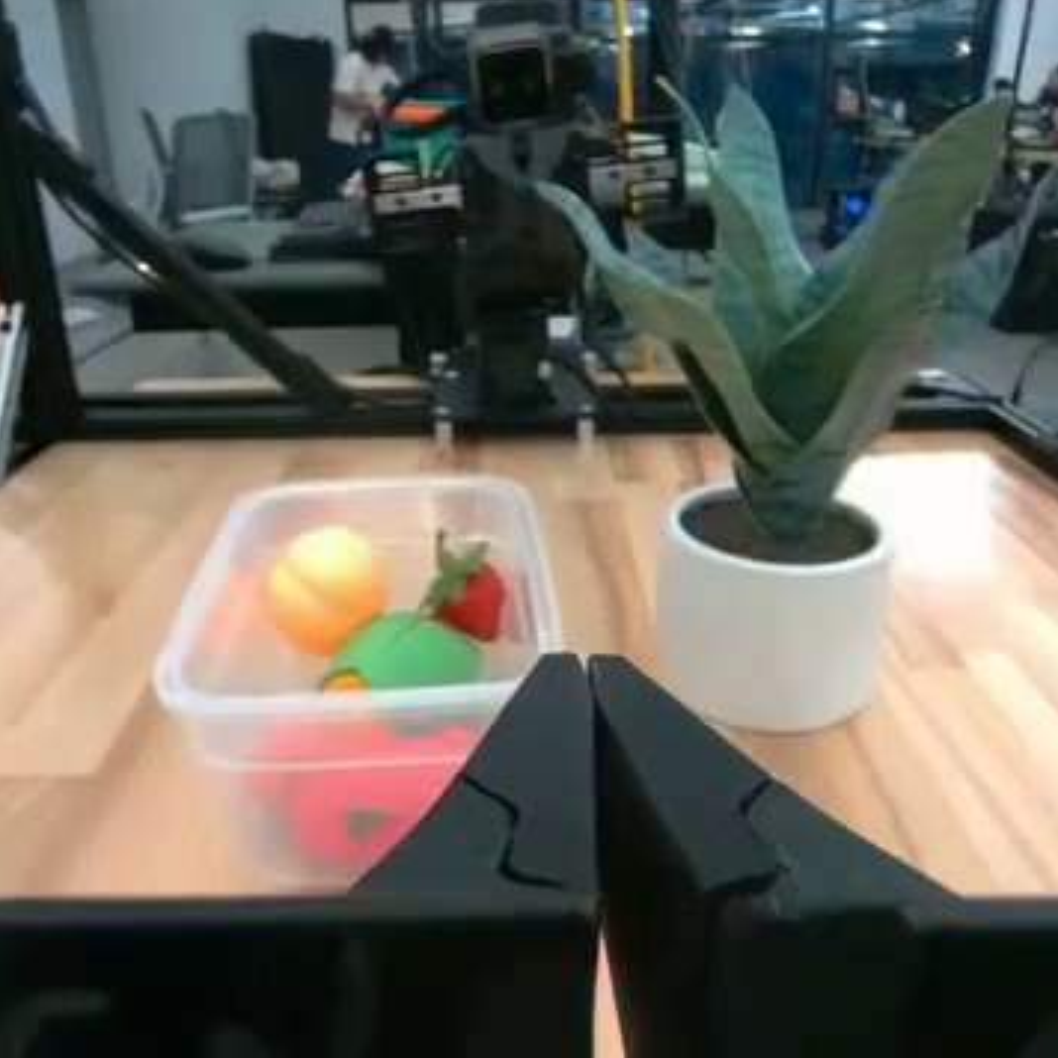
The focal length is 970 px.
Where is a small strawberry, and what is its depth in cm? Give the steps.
Location: (465, 601)
Opposite edges: (459, 629), (477, 545)
Size in pixels = √((477 − 459)² + (629 − 545)²) = 86 px
Real size ≈ 3.6 cm
Depth = focal length × real size / size in pixels = 970 × 3.6 / 86 = 40.6 cm
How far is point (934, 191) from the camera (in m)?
0.277
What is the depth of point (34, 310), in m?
0.711
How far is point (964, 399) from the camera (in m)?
0.770
